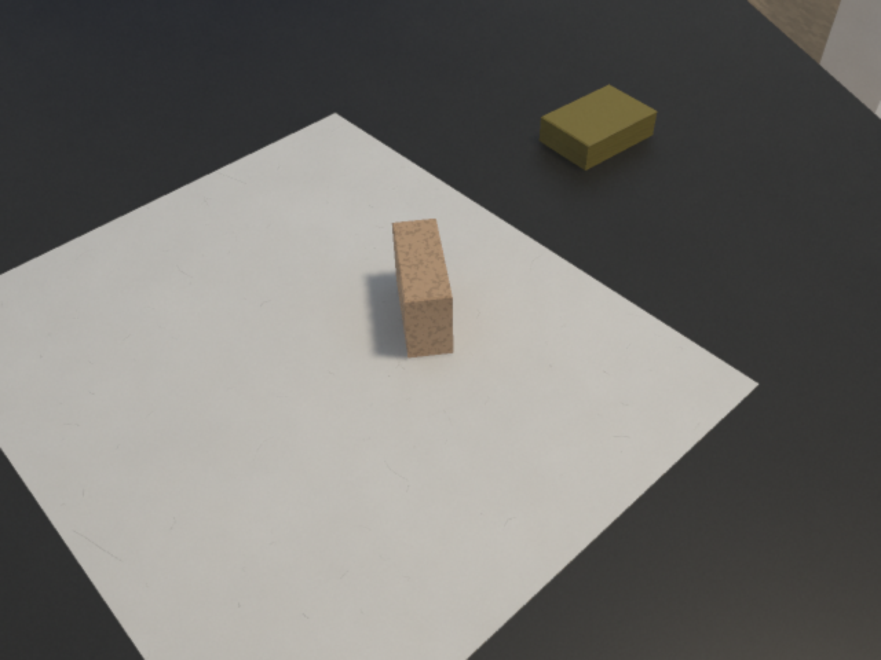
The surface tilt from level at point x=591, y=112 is 0°.
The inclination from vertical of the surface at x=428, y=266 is 90°.
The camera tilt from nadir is 43°.
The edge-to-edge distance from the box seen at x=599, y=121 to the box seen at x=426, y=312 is 13.3 centimeters.
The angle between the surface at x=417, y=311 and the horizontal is 90°.
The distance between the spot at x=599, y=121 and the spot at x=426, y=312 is 21.2 centimeters.
